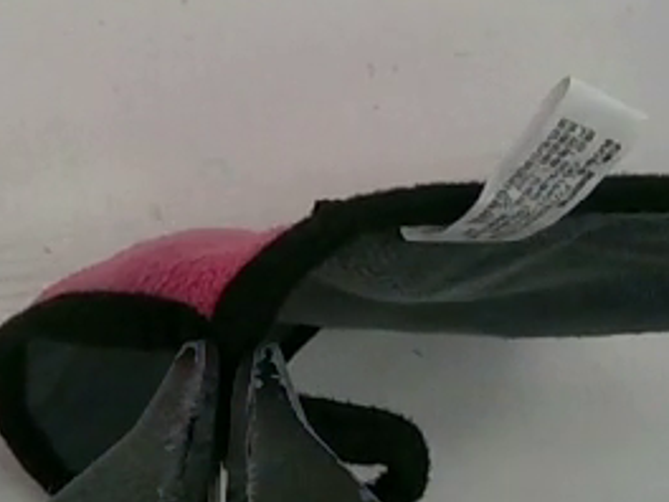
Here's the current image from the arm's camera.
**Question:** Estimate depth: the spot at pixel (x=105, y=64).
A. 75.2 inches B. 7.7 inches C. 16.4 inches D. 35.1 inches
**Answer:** C

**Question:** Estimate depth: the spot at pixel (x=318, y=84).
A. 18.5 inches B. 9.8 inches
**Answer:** A

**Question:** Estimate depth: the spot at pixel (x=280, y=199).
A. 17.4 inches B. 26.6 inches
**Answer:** A

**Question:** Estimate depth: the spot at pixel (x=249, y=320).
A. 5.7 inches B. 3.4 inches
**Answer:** A

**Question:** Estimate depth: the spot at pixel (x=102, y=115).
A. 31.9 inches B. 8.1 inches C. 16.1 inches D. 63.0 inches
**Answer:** C

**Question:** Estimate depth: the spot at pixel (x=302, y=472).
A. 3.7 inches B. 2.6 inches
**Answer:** A

